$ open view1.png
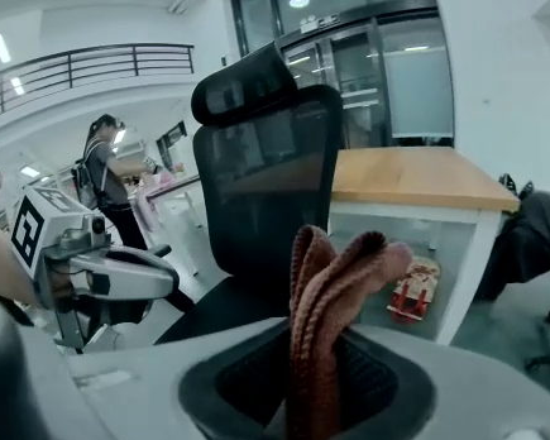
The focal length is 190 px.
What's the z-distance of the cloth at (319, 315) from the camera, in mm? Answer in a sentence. In this image, the depth of the cloth at (319, 315) is roughly 78 millimeters.
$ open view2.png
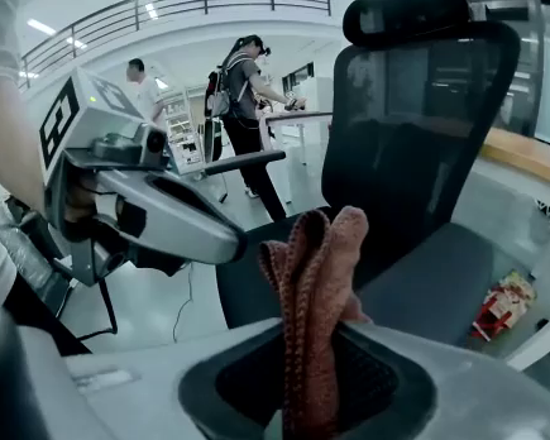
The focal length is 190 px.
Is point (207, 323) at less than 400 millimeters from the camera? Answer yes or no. no
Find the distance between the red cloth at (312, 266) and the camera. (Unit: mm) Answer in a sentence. In this image, the depth of the red cloth at (312, 266) is roughly 89 millimeters.
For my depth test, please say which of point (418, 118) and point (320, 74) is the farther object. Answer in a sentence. Ranking point (418, 118) and point (320, 74) by depth, the farther comes out as point (320, 74).
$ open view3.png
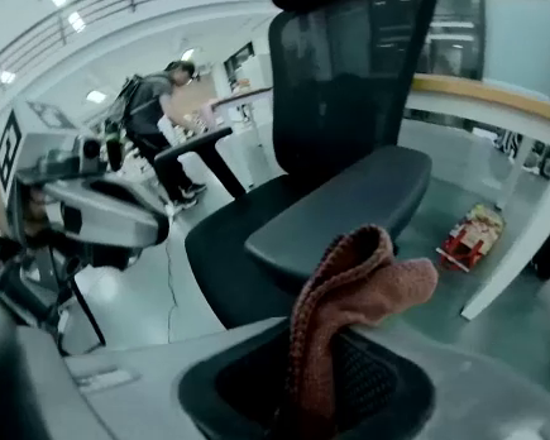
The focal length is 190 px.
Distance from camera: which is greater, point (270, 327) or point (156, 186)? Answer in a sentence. As for point (270, 327) and point (156, 186), the farther away is point (156, 186).
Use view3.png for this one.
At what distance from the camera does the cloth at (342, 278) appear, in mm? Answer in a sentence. The cloth at (342, 278) is at a depth of 81 millimeters.
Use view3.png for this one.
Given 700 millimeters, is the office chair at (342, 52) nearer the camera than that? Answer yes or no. yes
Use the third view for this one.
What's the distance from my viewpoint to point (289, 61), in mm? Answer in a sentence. The z-distance from the camera to point (289, 61) is 484 millimeters.
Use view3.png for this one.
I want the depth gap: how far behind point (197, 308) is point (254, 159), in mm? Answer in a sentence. The extra depth of point (254, 159) over point (197, 308) is 1352 millimeters.
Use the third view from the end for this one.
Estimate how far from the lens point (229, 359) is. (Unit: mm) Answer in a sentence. The picture puts point (229, 359) at a depth of 59 millimeters.
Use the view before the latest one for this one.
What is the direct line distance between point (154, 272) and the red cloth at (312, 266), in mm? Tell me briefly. Straight-line distance, point (154, 272) to the red cloth at (312, 266): 1548 millimeters.
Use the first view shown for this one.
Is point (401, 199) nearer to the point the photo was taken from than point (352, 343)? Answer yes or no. no
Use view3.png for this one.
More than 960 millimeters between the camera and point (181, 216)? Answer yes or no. yes
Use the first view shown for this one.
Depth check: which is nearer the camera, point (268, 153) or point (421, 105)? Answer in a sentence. Point (268, 153) and point (421, 105) differ in depth, and the closer of them is point (268, 153).
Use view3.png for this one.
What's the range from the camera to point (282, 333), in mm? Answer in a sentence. Looking through the camera, point (282, 333) is about 82 millimeters away.
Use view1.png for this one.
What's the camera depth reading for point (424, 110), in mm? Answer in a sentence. The range from the camera to point (424, 110) is 1882 millimeters.
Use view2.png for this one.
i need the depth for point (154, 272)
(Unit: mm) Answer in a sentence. The depth of point (154, 272) is 1299 millimeters.
